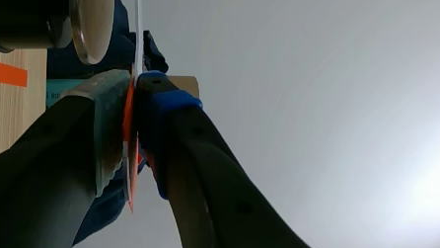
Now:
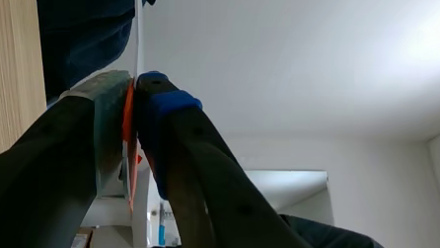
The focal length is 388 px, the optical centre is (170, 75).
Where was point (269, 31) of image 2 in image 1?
[265, 188]
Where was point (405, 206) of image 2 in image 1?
out of view
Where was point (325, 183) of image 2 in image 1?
out of view
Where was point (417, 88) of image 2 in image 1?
out of view
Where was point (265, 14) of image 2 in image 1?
[260, 171]
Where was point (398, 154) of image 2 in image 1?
out of view
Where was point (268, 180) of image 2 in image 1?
out of view
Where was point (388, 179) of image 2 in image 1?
out of view
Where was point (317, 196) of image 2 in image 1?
out of view
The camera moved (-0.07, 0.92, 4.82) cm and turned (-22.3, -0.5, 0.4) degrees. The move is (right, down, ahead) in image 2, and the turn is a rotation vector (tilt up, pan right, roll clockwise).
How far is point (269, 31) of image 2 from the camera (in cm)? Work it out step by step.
Same point in image 1: (265, 188)
Lens distortion: small
With the camera's turn undone = (265, 188) rotated by (22.3, 0.5, -0.4) degrees = (266, 33)
Parallax in x = 266 - 269 = -3 px, too small to triangulate
Depth ≈ 147.2 cm
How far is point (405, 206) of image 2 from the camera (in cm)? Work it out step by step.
Same point in image 1: out of view, so can't triangulate
Depth ≈ 231.3 cm
